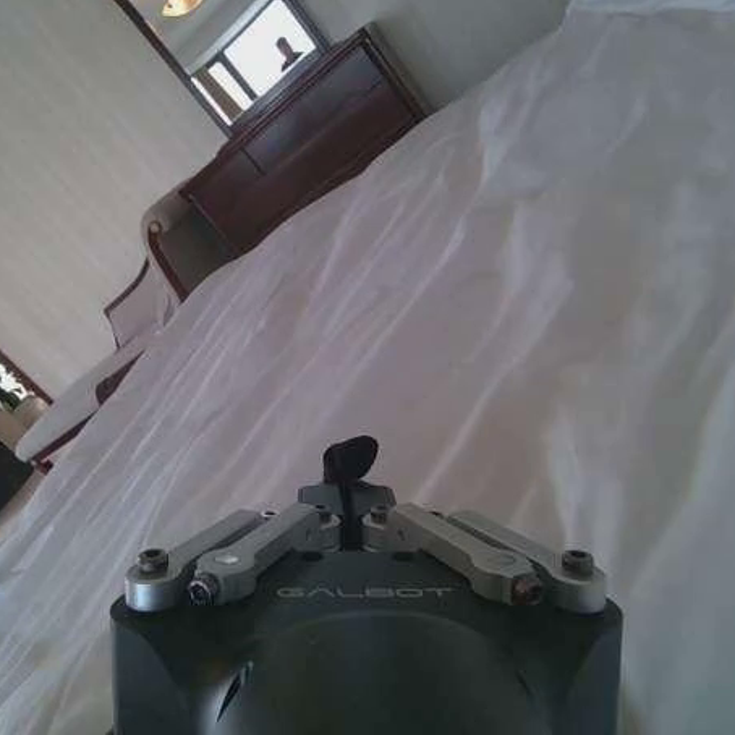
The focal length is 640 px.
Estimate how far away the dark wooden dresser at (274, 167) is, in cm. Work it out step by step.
True size ≈ 111.0 cm
Edge pixels: (211, 221), (393, 69)
Size in the image = √((393 − 211)² + (221 − 69)²) = 237 px
Depth = focal length × true size ÷ size in the image = 640 × 111.0 ÷ 237 = 299.7 cm
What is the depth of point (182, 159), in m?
3.520
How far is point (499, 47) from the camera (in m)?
2.998
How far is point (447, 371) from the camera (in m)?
0.466
